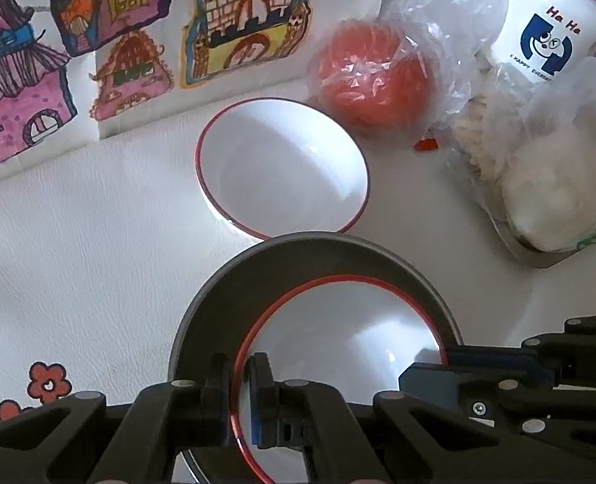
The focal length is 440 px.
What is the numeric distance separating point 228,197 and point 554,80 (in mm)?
232

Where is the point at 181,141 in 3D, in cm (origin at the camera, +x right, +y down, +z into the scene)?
(-6.6, -5.9, 24.4)

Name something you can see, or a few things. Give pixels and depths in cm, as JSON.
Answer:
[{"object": "dark grey plate", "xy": [224, 307], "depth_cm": 15.9}, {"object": "bagged red tomato", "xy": [371, 80], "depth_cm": 23.2}]

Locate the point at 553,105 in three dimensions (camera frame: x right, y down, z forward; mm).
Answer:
(166, -87, 237)

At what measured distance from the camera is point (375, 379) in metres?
0.18

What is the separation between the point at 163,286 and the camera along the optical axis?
8.19 inches

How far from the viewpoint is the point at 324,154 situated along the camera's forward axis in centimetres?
24.1

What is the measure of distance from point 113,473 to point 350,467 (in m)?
0.04

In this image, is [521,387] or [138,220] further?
[138,220]

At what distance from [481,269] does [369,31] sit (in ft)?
0.52

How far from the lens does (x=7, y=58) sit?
14.8 cm

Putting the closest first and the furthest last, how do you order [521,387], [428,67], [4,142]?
[521,387] → [4,142] → [428,67]

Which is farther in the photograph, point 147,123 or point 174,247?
point 147,123

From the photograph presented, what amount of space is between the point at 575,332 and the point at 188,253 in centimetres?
18.9

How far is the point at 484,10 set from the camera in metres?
0.25

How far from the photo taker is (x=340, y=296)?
16.8cm

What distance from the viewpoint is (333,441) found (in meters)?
0.08

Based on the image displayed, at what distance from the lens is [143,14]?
17.9 cm
